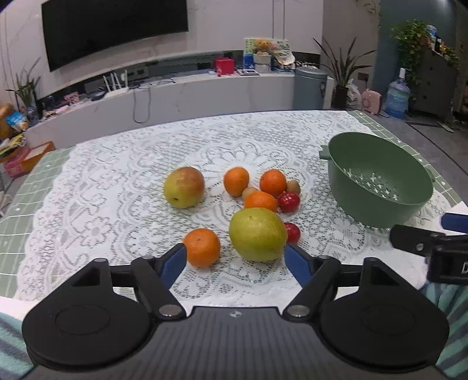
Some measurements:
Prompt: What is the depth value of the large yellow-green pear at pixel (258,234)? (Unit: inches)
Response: About 9.2in.

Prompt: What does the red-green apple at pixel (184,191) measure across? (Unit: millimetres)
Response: About 63mm.

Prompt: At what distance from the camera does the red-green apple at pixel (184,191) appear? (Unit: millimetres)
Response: About 304mm.

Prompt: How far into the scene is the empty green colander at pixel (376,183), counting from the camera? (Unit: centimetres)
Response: About 36.8cm.

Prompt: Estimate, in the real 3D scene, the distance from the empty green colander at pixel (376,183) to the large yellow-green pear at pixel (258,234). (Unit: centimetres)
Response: About 29.8cm.

